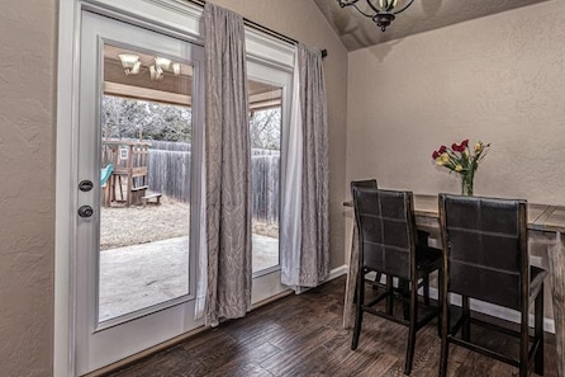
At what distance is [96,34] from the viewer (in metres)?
1.98

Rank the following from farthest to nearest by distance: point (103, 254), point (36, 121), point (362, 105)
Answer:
1. point (362, 105)
2. point (103, 254)
3. point (36, 121)

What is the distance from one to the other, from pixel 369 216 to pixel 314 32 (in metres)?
2.06

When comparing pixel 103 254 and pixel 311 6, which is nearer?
pixel 103 254

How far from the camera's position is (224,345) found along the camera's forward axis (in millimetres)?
2415

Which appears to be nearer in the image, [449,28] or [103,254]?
[103,254]

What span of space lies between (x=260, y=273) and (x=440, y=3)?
9.41 feet

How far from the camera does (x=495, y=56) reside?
8.00 feet

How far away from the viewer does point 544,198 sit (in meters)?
2.29

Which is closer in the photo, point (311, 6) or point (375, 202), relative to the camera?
point (375, 202)

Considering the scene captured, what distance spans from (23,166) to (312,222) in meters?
2.07

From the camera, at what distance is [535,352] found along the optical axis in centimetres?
178

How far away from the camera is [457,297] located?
281 centimetres

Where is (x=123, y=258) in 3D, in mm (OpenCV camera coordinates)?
(-995, 431, 2292)

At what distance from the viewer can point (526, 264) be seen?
5.01 feet

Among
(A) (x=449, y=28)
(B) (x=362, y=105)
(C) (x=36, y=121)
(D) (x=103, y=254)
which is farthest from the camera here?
(B) (x=362, y=105)

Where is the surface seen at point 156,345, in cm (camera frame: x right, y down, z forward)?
(-81, 104, 241)

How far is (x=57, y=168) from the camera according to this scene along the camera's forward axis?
188cm

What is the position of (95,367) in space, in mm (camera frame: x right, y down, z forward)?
(-1067, 1033, 2178)

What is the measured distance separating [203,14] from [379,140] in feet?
6.75

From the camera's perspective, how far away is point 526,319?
1.51 meters

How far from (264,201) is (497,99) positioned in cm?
225

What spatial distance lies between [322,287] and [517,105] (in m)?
2.46
